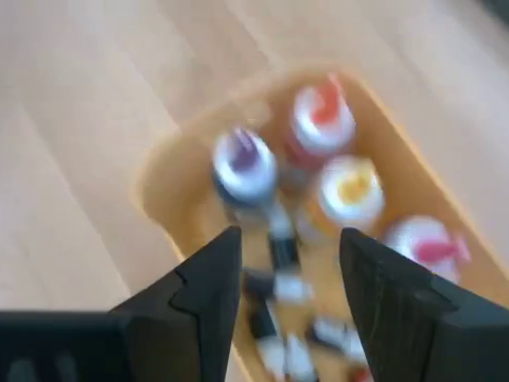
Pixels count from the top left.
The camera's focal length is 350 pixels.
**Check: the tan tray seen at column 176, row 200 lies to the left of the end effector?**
Yes

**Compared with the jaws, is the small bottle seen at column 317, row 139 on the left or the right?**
right

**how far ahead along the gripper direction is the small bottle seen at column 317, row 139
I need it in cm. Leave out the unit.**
7.4

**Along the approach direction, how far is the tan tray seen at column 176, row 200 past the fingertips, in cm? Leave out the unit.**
11.5

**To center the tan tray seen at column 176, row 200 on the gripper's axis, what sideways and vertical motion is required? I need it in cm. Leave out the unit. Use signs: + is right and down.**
[-6.4, 3.0]

